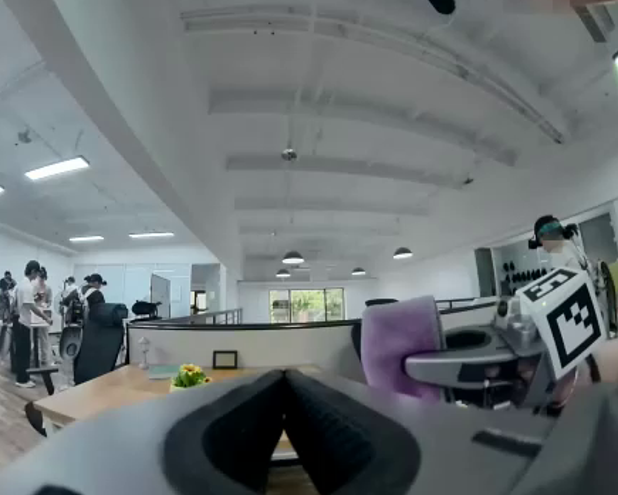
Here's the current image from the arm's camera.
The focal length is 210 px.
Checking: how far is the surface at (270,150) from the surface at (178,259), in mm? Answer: 3761mm
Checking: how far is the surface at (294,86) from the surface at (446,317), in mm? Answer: 2959mm
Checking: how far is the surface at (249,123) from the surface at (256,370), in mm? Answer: 3077mm
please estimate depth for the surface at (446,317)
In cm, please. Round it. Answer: 160cm
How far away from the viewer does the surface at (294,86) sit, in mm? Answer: 2337mm
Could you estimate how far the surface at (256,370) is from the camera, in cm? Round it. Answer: 112cm
